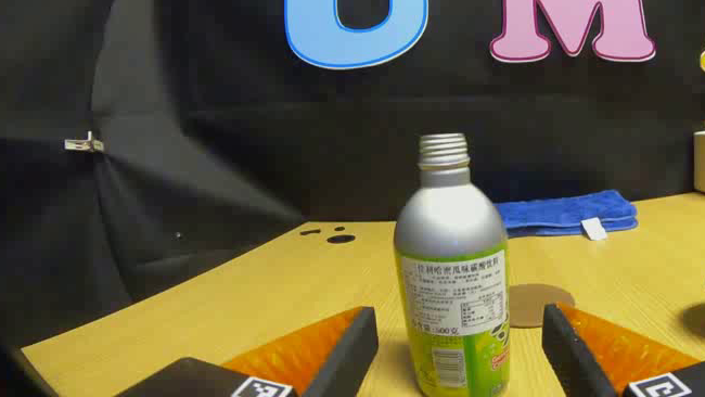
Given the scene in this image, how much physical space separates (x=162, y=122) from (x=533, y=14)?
0.814m

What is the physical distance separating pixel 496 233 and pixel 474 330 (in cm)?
6.5

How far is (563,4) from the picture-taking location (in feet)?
1.503

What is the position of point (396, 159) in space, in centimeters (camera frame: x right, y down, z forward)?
(8.4, -8.4, 66.3)

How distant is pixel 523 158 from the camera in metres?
0.601

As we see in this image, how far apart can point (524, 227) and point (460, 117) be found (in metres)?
0.257

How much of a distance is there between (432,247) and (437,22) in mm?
548

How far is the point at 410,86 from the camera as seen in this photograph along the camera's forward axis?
1.972 feet

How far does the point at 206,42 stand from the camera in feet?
2.182

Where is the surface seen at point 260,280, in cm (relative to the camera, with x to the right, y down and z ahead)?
(-14.2, 13.8, 49.6)

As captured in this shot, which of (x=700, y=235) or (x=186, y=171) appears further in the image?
(x=186, y=171)

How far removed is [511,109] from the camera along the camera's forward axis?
1.874ft

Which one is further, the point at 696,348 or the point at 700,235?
the point at 700,235

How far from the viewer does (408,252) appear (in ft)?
0.595

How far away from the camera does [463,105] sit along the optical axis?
1.940 feet

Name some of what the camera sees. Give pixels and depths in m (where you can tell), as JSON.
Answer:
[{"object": "worktop", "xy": [219, 320], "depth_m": 0.379}, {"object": "round coaster", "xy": [539, 302]}, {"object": "bottle", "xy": [454, 296], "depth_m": 0.171}]

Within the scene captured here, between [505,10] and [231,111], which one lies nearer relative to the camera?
[505,10]

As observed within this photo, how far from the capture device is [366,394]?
0.241m
